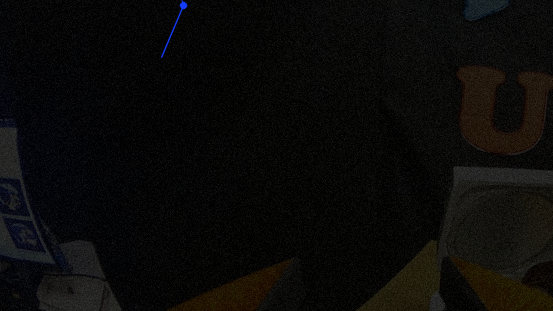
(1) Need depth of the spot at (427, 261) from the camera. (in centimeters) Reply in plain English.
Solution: The spot at (427, 261) lies at roughly 64.1 centimeters from the camera.
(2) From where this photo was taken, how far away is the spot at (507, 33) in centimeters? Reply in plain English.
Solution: The distance between the lens and the spot at (507, 33) is 60.3 centimeters.
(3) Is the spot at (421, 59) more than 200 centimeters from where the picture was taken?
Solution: Nope.
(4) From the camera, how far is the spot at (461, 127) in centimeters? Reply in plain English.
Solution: The spot at (461, 127) sits 74.6 centimeters from the camera.
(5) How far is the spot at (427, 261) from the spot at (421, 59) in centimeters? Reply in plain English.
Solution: From the spot at (427, 261) to the spot at (421, 59) it is 68.2 centimeters.
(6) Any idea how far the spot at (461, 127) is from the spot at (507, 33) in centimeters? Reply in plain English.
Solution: distance from the spot at (461, 127) to the spot at (507, 33) is roughly 37.0 centimeters
